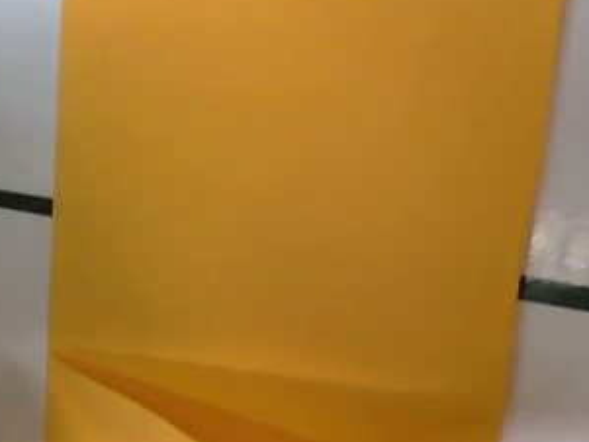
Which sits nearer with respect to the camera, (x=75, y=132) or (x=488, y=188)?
(x=488, y=188)

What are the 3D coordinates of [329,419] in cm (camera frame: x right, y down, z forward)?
(0.6, 3.5, 13.6)

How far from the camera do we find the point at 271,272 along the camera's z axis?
140mm

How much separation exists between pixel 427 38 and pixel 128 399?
90 mm

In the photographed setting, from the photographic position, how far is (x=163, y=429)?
0.152 metres

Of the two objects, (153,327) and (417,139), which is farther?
(153,327)

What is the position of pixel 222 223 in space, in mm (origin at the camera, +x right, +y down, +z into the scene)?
(-13, 1, 144)

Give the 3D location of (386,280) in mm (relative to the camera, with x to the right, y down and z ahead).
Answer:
(16, 10, 130)

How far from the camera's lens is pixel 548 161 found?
11.8 centimetres

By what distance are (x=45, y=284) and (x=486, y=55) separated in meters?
0.100

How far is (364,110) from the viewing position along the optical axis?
0.131 m

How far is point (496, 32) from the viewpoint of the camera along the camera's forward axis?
122 mm

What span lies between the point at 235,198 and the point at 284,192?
0.033ft

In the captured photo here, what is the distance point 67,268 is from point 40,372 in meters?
0.024

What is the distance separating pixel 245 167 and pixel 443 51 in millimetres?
41

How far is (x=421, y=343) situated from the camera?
0.420 feet

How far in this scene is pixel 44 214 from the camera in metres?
0.163

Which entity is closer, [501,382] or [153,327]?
[501,382]

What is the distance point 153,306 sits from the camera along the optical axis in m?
0.152

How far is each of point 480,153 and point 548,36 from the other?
0.020 metres

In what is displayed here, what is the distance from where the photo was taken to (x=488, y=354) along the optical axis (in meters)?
0.123
